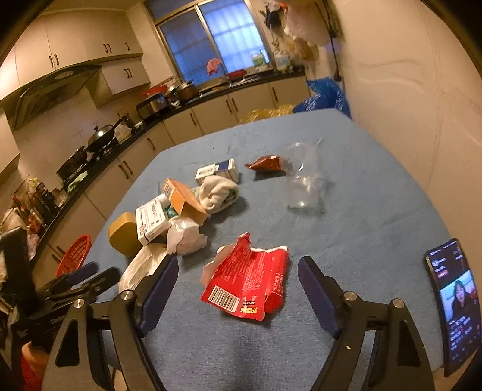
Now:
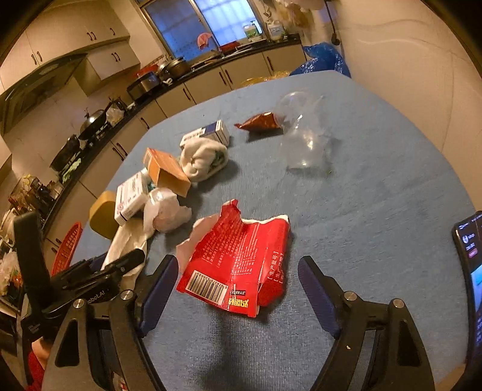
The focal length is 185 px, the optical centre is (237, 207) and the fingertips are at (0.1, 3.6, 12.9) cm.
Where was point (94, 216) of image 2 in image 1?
[114, 234]
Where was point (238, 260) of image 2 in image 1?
[248, 279]
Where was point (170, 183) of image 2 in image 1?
[189, 213]
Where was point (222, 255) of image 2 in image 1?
[235, 275]
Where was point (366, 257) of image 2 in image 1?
[347, 280]
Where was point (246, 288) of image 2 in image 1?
[255, 299]
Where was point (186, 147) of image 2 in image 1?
[205, 183]
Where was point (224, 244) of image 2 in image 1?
[237, 266]
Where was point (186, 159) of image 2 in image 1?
[205, 194]
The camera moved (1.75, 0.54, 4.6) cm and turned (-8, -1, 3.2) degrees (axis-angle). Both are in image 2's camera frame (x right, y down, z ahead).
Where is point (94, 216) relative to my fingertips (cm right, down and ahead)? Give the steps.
Same point in image 1: (114, 234)
Lens distortion: too large to triangulate
Depth by eye ≈ 21.1 cm
Right of the camera ≈ -21.0 cm
Down from the camera ≈ 1.4 cm
Offset = (right, down, depth) - fingertips = (-21.0, 1.4, 21.1) - (0.1, 3.6, 12.9) = (-21.1, -2.2, 8.2) cm
Would the fingertips close on that exact spot? no
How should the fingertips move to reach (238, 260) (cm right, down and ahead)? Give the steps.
Same point in image 1: (248, 279)
Lens distortion: small
With the camera's turn undone = (248, 279) rotated by (8, 1, -3.2) degrees = (254, 250)
Shift in x = 254 - 238 = 16 px
Pixels from centre = 254 - 237 = 17 px
Depth = (focal length · move right - pixels from centre · move ahead) / shift = (185 · 1.75 - 17 · 4.6) / 16 = (323.75 - 78.2) / 16 = 245.55 / 16 = 15.3 cm
Right of the camera ≈ 0.1 cm
Down from the camera ≈ 4.6 cm
Offset = (right, down, depth) - fingertips = (0.1, 4.6, 15.3) - (0.1, 3.6, 12.9) = (0.0, 1.0, 2.4) cm
Would the fingertips close on that exact spot? no
